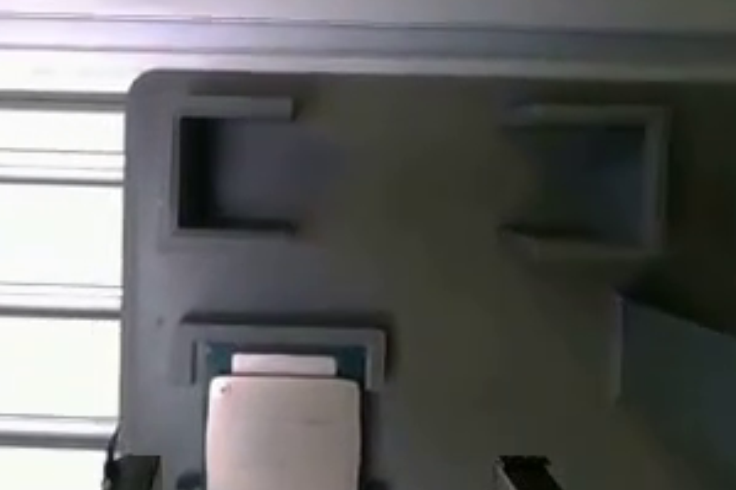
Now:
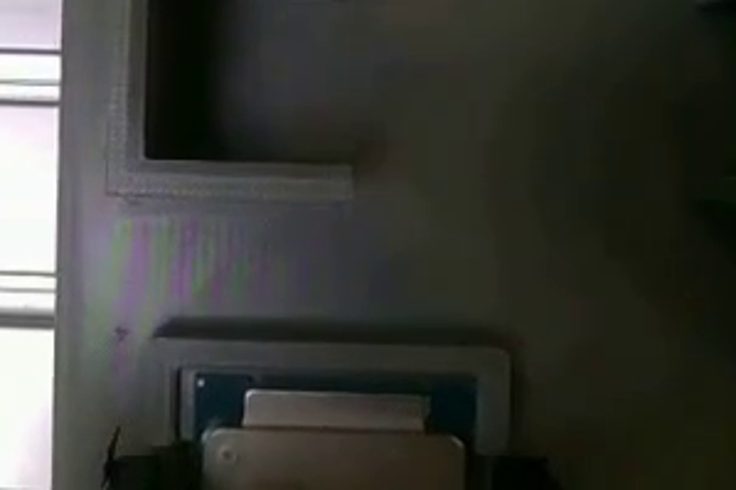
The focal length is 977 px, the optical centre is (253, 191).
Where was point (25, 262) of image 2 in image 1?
[103, 279]
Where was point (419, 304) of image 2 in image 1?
[336, 302]
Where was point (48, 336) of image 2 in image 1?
[116, 324]
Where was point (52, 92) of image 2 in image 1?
[118, 176]
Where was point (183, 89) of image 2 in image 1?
[196, 180]
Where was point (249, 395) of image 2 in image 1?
[235, 356]
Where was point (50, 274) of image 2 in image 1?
[118, 287]
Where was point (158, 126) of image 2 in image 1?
[184, 208]
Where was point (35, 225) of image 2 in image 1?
[108, 255]
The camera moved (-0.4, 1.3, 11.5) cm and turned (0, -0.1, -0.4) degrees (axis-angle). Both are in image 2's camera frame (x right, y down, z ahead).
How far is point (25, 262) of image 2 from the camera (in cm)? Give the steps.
Same point in image 1: (103, 279)
Lens distortion: small
Corrected for the turn = (103, 279) rotated by (0, 0.1, 0.4) degrees = (104, 278)
Parallax in x = 104 − 25 = 79 px
Pixels from centre = 104 − 253 = -149 px
Depth = (focal length × move right − pixels from centre × move ahead) / parallax = (977 × (-0.4) − (-149) × 11.5) / 79 = (-390.8 − (-1713.5)) / 79 = 1322.7 / 79 = 16.7 cm
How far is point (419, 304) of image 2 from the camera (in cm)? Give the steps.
Same point in image 1: (336, 302)
Lens distortion: small
Corrected for the turn = (336, 302) rotated by (0, 0.1, 0.4) degrees = (337, 303)
Parallax in x = 337 − 419 = -82 px
Pixels from centre = 337 − 253 = 84 px
Depth = (focal length × move right − pixels from centre × move ahead) / parallax = (977 × (-0.4) − 84 × 11.5) / (-82) = (-390.8 − 966) / (-82) = -1356.8 / (-82) = 16.5 cm
